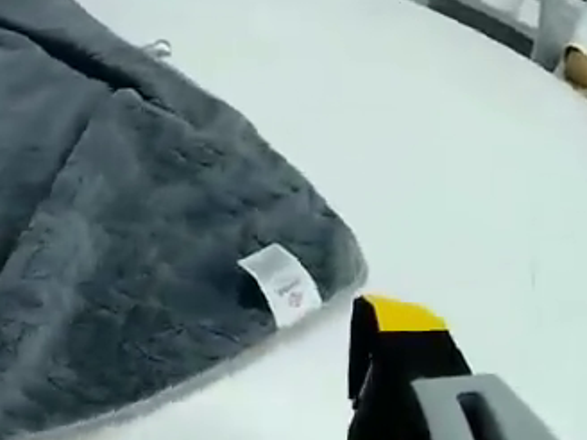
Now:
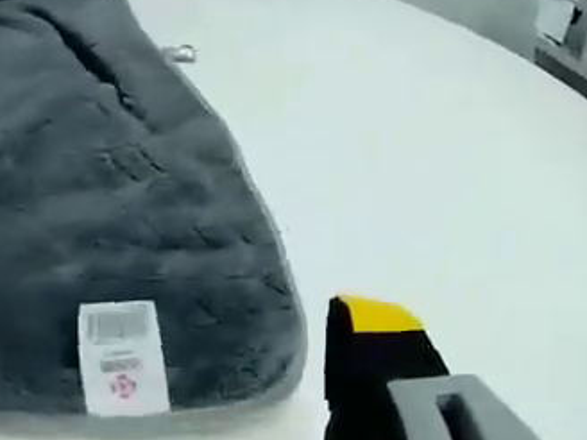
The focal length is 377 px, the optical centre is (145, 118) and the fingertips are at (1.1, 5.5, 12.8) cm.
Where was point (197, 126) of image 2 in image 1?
[227, 114]
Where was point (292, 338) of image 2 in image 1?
[355, 242]
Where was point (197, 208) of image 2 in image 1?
[258, 176]
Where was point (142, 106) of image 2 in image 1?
[169, 105]
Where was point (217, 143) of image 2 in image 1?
[242, 125]
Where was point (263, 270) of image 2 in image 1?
[317, 206]
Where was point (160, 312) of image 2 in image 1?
[285, 248]
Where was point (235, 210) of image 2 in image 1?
[278, 171]
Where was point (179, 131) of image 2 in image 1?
[217, 121]
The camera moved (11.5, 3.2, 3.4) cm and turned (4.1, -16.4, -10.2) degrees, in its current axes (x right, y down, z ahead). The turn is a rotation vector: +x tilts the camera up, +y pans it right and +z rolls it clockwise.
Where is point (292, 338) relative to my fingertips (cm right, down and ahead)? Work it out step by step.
In image 1: (355, 242)
Lens distortion: too large to triangulate
Depth: about 12.9 cm
Right of the camera: about 6.1 cm
Down from the camera: about 9.2 cm
From the fingertips = (right, down, depth) - fingertips = (6.1, 9.2, 12.9) - (1.1, 5.5, 12.8) = (5.0, 3.7, 0.1) cm
Is that point where the fingertips would close? no
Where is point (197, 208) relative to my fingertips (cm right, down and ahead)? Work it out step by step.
In image 1: (258, 176)
Lens distortion: small
Without the rotation = (258, 176) rotated by (-4.1, 16.4, 10.2) degrees = (376, 247)
Shift in x = 376 - 197 = 179 px
Pixels from centre = 376 - 145 = 231 px
Depth = (focal length * move right - pixels from centre * move ahead) / shift = (377 * 11.5 - 231 * 3.4) / 179 = (4335.5 - 785.4) / 179 = 3550.1 / 179 = 19.8 cm
Right of the camera: about 2.8 cm
Down from the camera: about 4.9 cm
From the fingertips = (right, down, depth) - fingertips = (2.8, 4.9, 19.8) - (1.1, 5.5, 12.8) = (1.7, -0.6, 7.0) cm
Is that point where the fingertips would close? no
